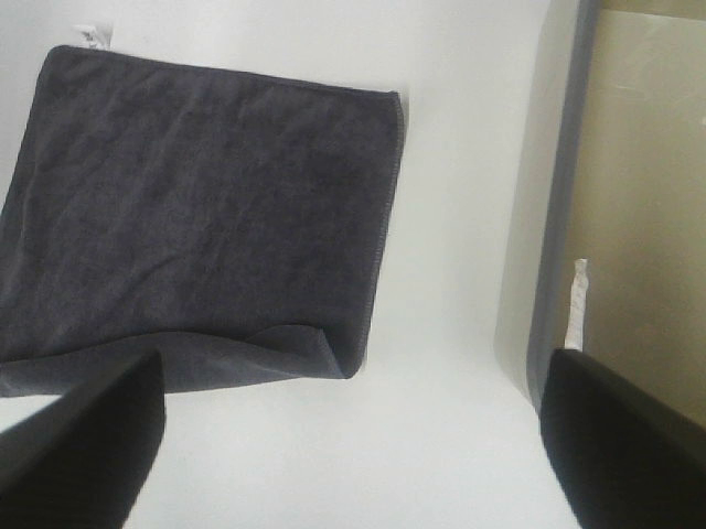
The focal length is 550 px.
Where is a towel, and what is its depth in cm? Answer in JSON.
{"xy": [210, 209], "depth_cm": 47.6}
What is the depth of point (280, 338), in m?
0.436
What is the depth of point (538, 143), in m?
0.456
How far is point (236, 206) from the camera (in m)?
0.474
